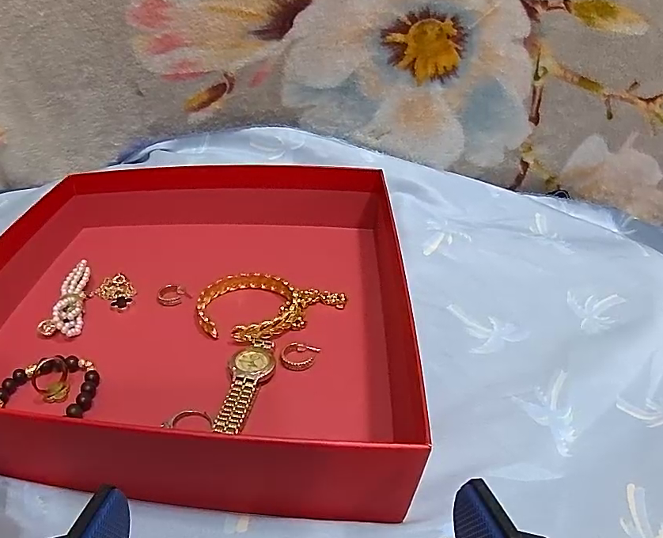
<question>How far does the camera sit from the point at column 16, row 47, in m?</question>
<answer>It's 0.386 m away.</answer>
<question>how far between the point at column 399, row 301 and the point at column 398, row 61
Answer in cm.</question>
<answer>About 25.6 cm apart.</answer>
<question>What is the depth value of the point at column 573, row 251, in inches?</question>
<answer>The depth is 13.5 in.</answer>
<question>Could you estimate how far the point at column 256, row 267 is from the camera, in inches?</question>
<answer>I'd estimate 12.5 in.</answer>
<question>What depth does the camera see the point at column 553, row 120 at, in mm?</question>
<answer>It's roughly 409 mm from the lens.</answer>
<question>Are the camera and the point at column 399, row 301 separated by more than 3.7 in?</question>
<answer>Yes</answer>
